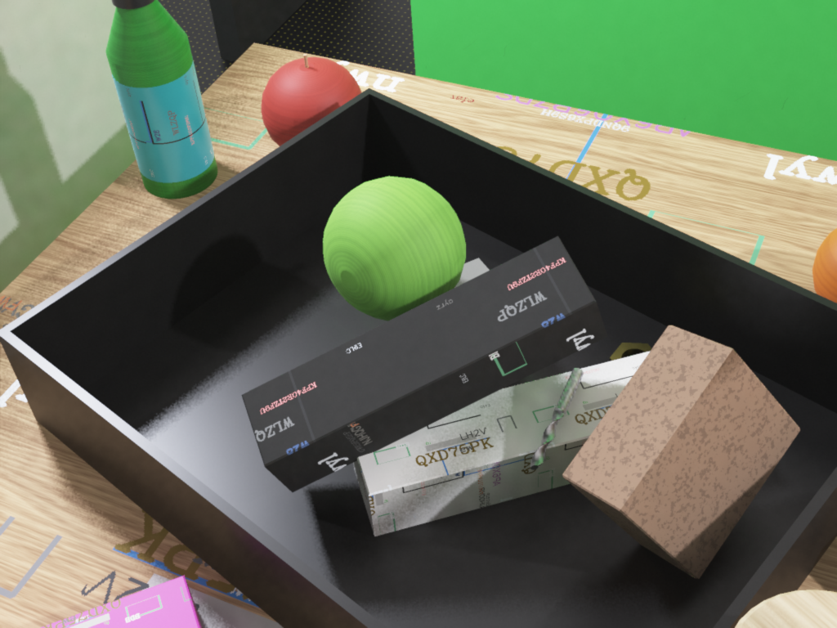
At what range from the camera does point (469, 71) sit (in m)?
1.30

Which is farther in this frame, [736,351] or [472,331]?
[736,351]

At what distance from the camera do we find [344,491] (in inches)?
24.46

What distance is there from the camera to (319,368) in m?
0.58

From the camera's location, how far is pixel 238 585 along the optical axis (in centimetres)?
58.0

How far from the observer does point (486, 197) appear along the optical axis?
2.449 feet

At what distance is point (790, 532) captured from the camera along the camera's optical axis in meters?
0.50

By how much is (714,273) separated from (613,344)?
79mm

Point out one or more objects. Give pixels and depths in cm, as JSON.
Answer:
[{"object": "box", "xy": [683, 449], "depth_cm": 52.2}]

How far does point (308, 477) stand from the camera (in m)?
0.59

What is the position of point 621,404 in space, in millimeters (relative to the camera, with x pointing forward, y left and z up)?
(545, -98, -44)

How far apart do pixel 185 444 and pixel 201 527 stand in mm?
96

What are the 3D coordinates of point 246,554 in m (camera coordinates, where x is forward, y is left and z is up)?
(0.540, 0.082, -0.115)

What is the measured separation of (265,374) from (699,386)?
0.28 metres

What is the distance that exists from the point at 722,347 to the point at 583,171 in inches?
12.40

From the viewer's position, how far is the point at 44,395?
62.9cm

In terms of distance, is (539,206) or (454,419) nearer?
(454,419)

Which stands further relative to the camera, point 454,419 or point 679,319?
point 679,319
